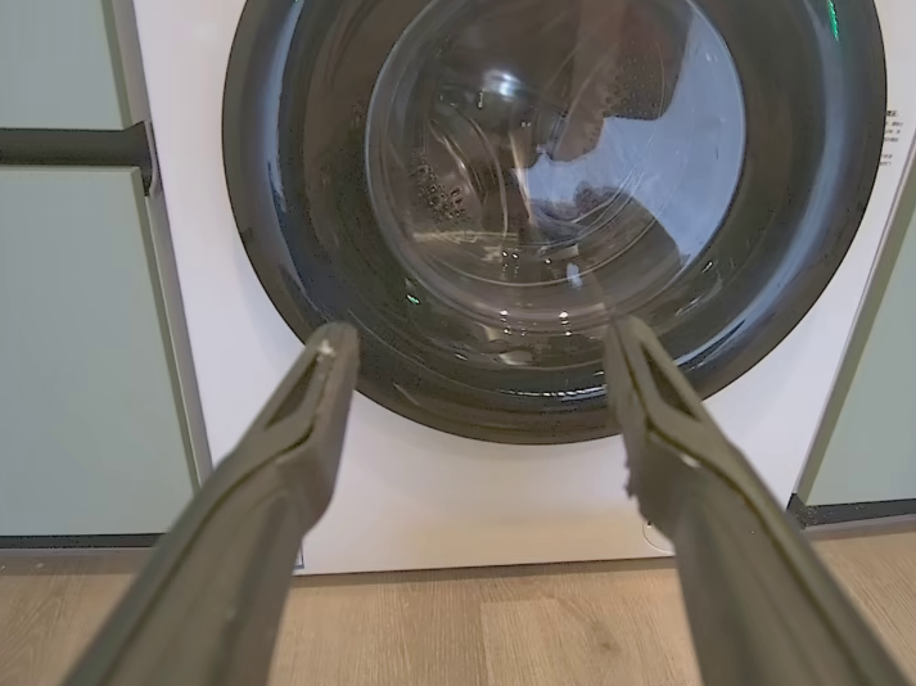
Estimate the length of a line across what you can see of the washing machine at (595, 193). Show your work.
Physical size ≈ 60.3 cm
Edges: (163, 193), (897, 193)
Size in pixels = 897 − 163 = 734 px
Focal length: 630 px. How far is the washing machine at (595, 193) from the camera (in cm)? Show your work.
Distance from the camera = focal length × physical size / size in pixels = 630 × 60.3 / 734 = 51.8 cm
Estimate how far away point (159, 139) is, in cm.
45.0
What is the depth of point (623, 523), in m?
0.68
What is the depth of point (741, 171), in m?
0.51
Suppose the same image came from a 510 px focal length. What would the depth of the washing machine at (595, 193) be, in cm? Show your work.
Distance from the camera = focal length × physical size / size in pixels = 510 × 60.3 / 734 = 41.9 cm
